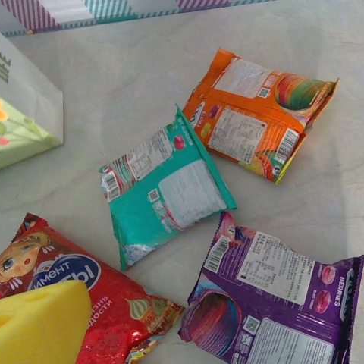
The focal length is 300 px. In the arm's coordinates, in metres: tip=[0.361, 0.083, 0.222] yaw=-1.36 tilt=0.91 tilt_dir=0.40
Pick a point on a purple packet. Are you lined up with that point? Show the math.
Purple packet: at (284, 296)
Where the gripper would land, going straight down: (281, 309)
Error right in the picture ≈ 0.003 m
Error up in the picture ≈ 0.010 m
Picture right, in the arm's axes = (cos(yaw), sin(yaw)) = (cos(-1.36), sin(-1.36)) = (0.209, -0.978)
Picture up, in the arm's axes = (-sin(yaw), cos(yaw)) = (0.978, 0.209)
Move = error right · picture right + error up · picture up = 0.003 · (0.209, -0.978) + 0.010 · (0.978, 0.209) = (0.010, -0.001) m
Target = tip + move = (0.361, 0.083) + (0.010, -0.001) = (0.371, 0.082) m
Distance to move = √(0.010² + (-0.001)²) = 0.010 m
Lined up (within 0.02 m)? 0.010 < 0.02, so yes
